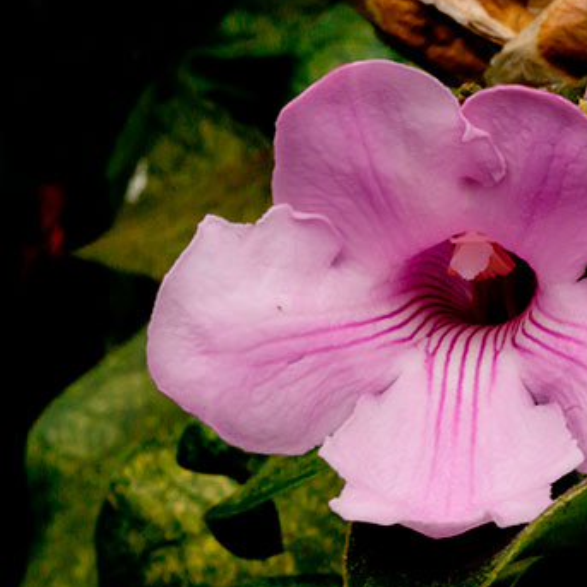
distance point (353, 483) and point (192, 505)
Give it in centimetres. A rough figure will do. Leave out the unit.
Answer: 6
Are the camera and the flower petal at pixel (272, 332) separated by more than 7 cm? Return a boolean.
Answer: true
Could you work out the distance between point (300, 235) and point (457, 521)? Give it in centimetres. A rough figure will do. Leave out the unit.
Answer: 3
